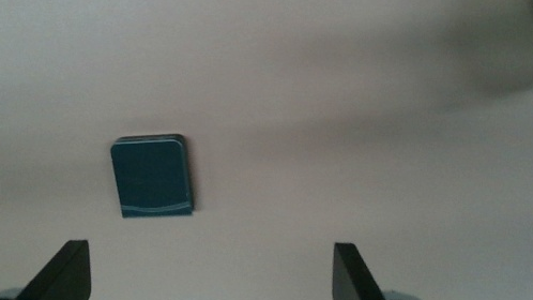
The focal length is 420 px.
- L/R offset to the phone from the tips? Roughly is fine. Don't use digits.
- Left: seven centimetres
